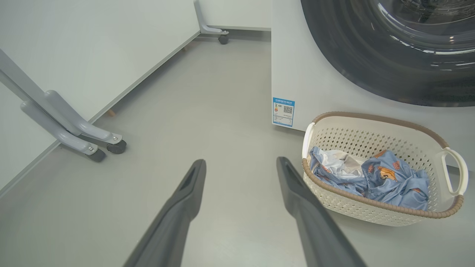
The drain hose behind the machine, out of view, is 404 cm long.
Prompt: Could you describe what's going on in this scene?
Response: A gripper with two dark fingers is pointing over a plain grey floor. On the right, a cream basket holding blue and white cloth sits in front of a white machine with a round dark door. On the left, there are white panels on grey feet with dark wheels.

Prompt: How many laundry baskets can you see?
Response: There is one laundry basket.

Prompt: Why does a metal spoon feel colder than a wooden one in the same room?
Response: Metal conducts heat away from your hand faster than wood does.

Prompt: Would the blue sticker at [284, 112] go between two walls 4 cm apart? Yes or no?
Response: no

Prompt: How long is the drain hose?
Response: The drain hose is 404 cm long.

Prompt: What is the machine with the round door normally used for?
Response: Washing or drying clothes

